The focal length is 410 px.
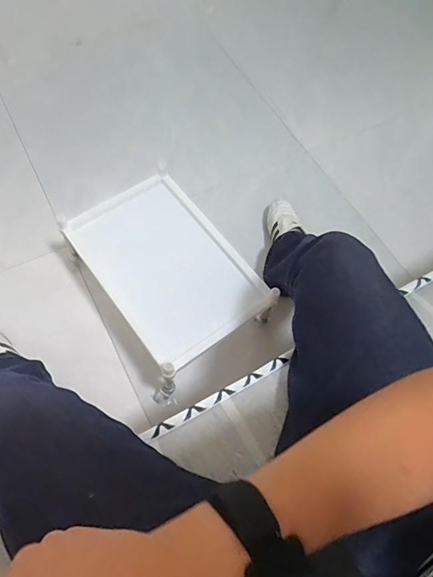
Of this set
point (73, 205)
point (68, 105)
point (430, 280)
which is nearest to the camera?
point (430, 280)

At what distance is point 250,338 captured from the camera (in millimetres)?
992

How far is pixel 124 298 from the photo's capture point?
0.920 m

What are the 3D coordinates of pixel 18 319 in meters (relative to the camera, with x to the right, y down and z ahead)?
(-0.465, 0.073, 0.966)

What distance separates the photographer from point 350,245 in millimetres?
607

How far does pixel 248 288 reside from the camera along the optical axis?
909 millimetres

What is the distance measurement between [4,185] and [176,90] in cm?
63.6

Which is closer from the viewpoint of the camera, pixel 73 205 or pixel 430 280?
pixel 430 280

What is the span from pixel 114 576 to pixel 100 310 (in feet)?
2.746

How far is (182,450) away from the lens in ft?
1.717

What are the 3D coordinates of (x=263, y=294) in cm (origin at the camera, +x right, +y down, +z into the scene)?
(10.1, 1.2, 88.8)

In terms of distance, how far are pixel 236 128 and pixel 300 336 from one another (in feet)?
3.082

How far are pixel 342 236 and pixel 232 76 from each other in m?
1.049

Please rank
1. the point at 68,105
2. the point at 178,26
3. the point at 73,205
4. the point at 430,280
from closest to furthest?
the point at 430,280
the point at 73,205
the point at 68,105
the point at 178,26

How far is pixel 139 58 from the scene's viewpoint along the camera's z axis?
149.4 cm

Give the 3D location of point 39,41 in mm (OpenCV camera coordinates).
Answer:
(-615, -858, 1433)

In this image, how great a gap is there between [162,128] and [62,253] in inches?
20.69

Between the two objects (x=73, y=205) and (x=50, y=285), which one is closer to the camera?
(x=50, y=285)

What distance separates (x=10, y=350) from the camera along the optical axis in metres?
0.899

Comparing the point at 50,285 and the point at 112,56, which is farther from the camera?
the point at 112,56

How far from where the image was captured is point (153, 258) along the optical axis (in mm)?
968

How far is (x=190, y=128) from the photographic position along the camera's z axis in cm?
129.7

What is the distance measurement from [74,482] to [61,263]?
748 mm
